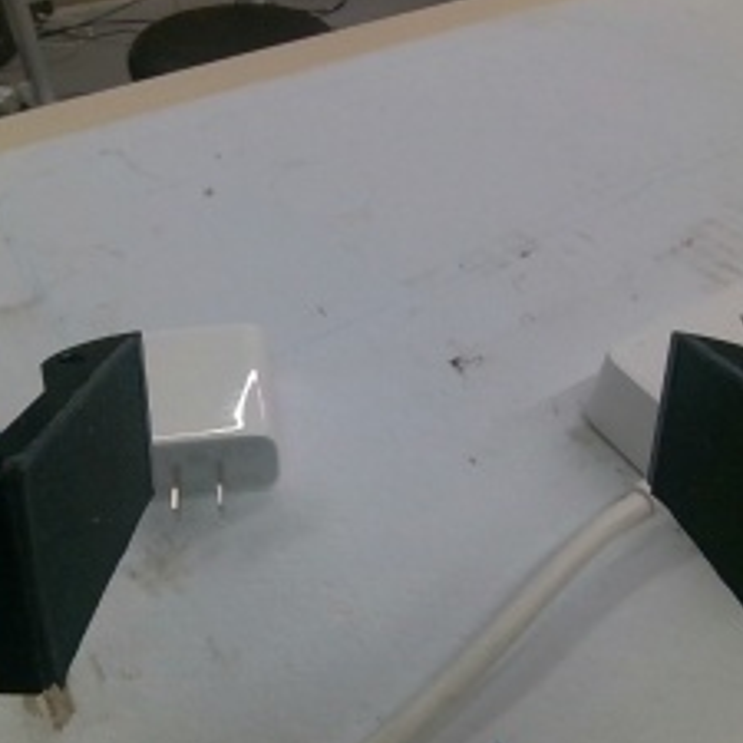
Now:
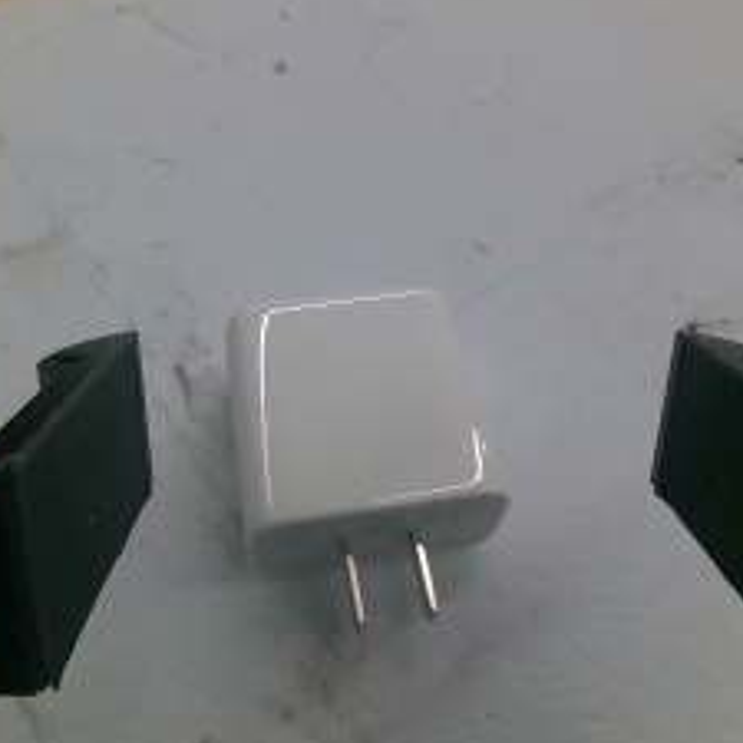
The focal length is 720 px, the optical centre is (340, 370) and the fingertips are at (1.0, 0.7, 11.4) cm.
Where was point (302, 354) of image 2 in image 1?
[165, 358]
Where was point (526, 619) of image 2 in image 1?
[296, 528]
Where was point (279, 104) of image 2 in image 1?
[203, 216]
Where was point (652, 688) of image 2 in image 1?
[368, 570]
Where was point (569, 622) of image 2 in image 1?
[324, 531]
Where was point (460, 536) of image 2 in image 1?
[256, 474]
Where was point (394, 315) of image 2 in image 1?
[224, 339]
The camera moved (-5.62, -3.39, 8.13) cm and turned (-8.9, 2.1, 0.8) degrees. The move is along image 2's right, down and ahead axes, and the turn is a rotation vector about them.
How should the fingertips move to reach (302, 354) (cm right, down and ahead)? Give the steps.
In image 1: (165, 358)
Lens distortion: small
With the camera's turn undone = (165, 358) rotated by (8.9, -2.1, -0.8) degrees = (133, 247)
Parallax in x = 133 - 302 = -169 px
Pixels from centre = 133 - 340 = -207 px
Depth = (focal length · move right - pixels from centre · move ahead) / parallax = (720 · (-5.62) - (-207) · 8.13) / (-169) = (-4046.4 - (-1682.91)) / (-169) = -2363.49 / (-169) = 14.0 cm
Right of the camera = (x - centre x) · depth / focal length = (302 - 340) · 14.0 / 720 = -0.7 cm
Down from the camera = (y - centre y) · depth / focal length = (354 - 370) · 14.0 / 720 = -0.3 cm
Offset = (right, down, depth) - fingertips = (-0.7, -0.3, 14.0) - (1.0, 0.7, 11.4) = (-1.7, -1.0, 2.6) cm
Between the fingers? no
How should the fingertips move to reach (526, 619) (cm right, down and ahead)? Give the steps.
In image 1: (296, 528)
Lens distortion: small
With the camera's turn undone = (296, 528) rotated by (8.9, -2.1, -0.8) degrees = (272, 415)
Parallax in x = 272 - 526 = -254 px
Pixels from centre = 272 - 340 = -68 px
Depth = (focal length · move right - pixels from centre · move ahead) / parallax = (720 · (-5.62) - (-68) · 8.13) / (-254) = (-4046.4 - (-552.84)) / (-254) = -3493.56 / (-254) = 13.8 cm
Right of the camera = (x - centre x) · depth / focal length = (526 - 340) · 13.8 / 720 = 3.6 cm
Down from the camera = (y - centre y) · depth / focal length = (619 - 370) · 13.8 / 720 = 4.8 cm
Offset = (right, down, depth) - fingertips = (3.6, 4.8, 13.8) - (1.0, 0.7, 11.4) = (2.6, 4.1, 2.4) cm
Between the fingers? no
